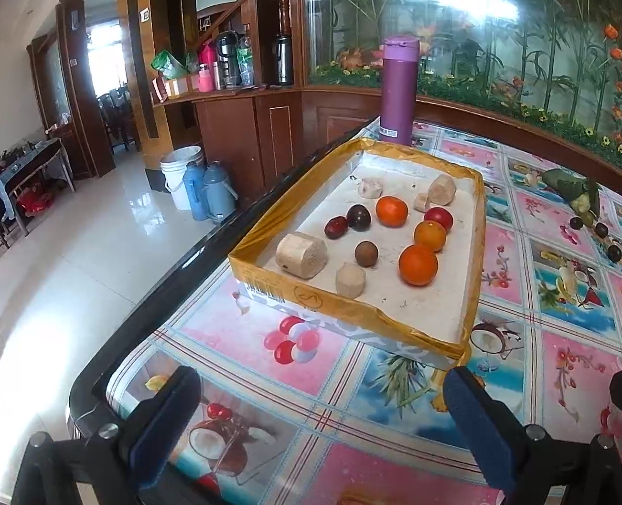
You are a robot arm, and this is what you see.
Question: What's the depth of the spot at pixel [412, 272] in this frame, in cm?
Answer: 23.2 centimetres or so.

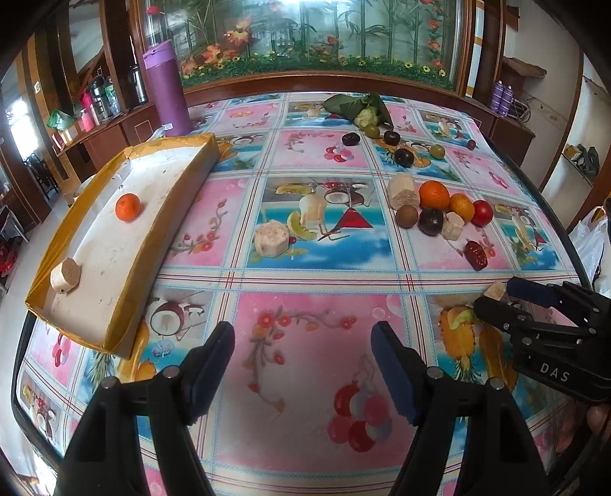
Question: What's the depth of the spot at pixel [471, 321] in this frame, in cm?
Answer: 15.0 centimetres or so.

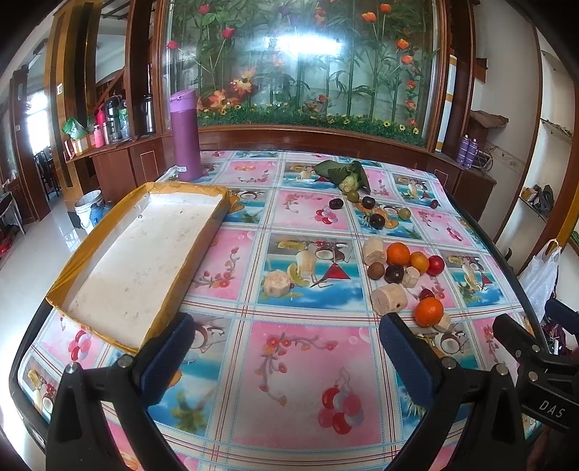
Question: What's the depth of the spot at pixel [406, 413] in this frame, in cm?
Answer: 13.9 centimetres or so.

